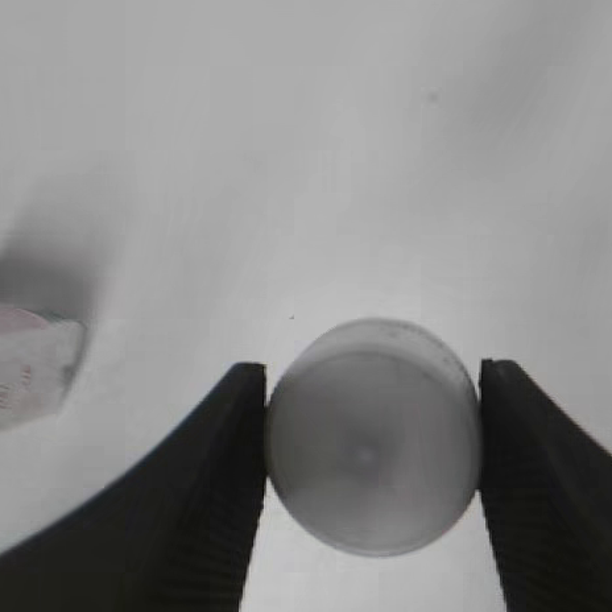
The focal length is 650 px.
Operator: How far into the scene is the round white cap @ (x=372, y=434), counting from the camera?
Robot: 10.4 cm.
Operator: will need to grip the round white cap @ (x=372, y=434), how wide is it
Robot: 3.6 cm.
